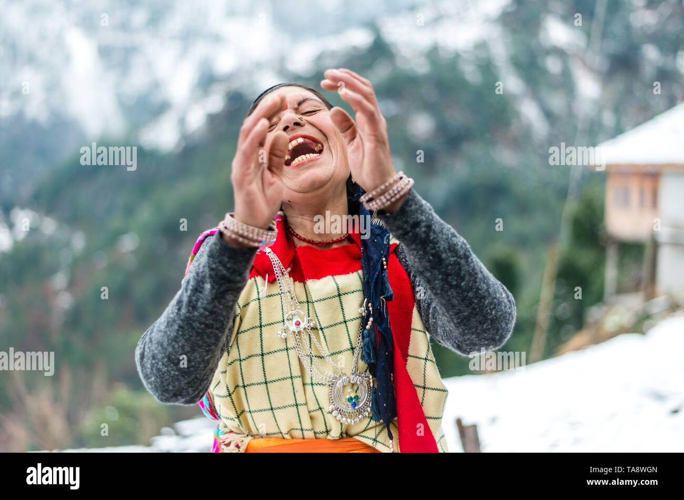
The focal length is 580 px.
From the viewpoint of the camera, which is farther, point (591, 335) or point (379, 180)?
point (591, 335)

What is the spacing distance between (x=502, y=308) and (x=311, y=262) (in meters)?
0.46

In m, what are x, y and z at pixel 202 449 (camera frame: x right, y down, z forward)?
(-0.75, 1.08, 3.14)

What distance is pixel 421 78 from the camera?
46.5 feet

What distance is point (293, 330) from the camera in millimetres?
1381

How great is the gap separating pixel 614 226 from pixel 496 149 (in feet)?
20.7

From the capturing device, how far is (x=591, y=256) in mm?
8188

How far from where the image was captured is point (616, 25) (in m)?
11.9

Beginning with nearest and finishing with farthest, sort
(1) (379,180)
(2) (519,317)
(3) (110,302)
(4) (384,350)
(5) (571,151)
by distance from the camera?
(1) (379,180) < (4) (384,350) < (2) (519,317) < (5) (571,151) < (3) (110,302)

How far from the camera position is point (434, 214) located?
1192 mm

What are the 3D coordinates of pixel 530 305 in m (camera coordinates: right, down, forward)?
(3.00, 0.89, 9.30)

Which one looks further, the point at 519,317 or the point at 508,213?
the point at 508,213

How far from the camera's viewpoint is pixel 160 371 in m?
1.23

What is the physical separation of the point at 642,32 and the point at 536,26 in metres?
3.53

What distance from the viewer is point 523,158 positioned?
44.9ft

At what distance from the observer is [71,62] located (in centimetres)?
1366

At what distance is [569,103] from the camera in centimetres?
1373

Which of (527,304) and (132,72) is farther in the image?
(132,72)

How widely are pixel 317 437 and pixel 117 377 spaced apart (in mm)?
11497

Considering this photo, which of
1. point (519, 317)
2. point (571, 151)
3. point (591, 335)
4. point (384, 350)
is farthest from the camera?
point (571, 151)

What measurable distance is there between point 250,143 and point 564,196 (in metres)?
13.4

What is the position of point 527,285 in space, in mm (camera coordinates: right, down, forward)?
(3587, 680, 11234)

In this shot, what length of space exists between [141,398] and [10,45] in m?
9.03
